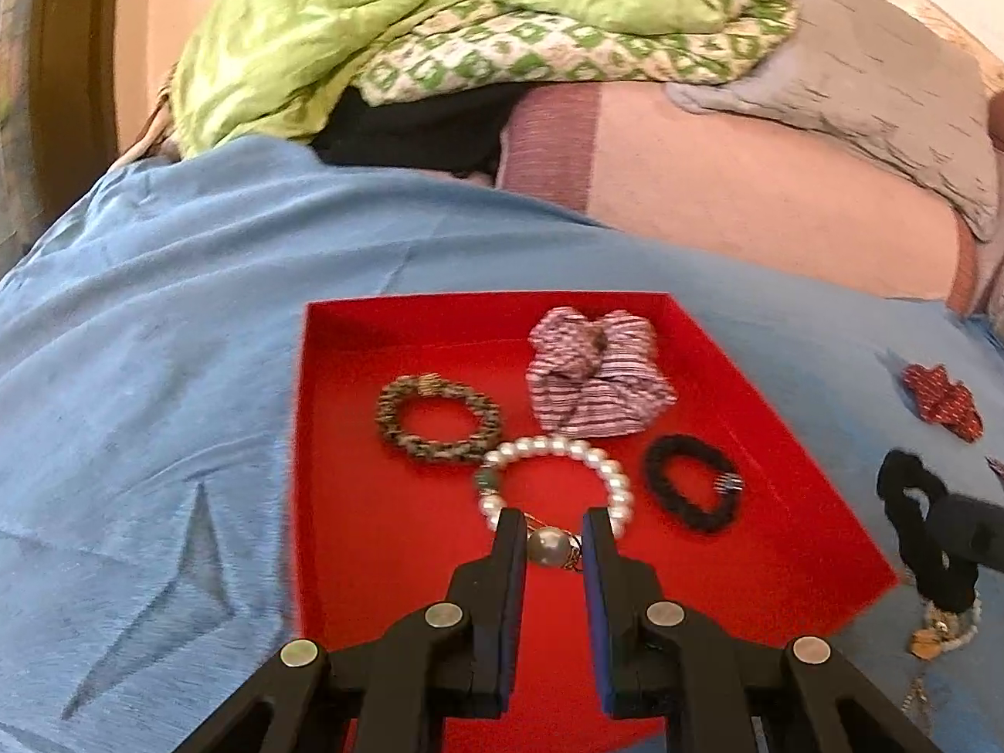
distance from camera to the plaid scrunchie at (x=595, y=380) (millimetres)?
246 millimetres.
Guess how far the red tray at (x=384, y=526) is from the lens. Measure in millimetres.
183 millimetres.
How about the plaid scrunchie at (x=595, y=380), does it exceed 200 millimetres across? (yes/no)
No.
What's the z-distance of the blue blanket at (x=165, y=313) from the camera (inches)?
9.2 inches.
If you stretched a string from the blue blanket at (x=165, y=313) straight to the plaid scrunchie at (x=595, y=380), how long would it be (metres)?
0.284 metres.
